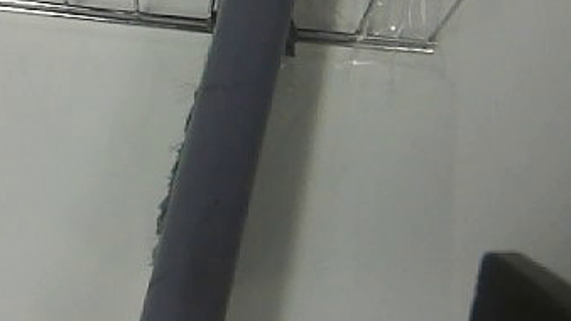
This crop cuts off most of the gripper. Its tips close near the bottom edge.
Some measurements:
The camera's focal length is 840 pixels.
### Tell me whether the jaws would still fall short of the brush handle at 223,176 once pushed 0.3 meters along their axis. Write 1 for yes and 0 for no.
0

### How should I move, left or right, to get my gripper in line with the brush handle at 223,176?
right

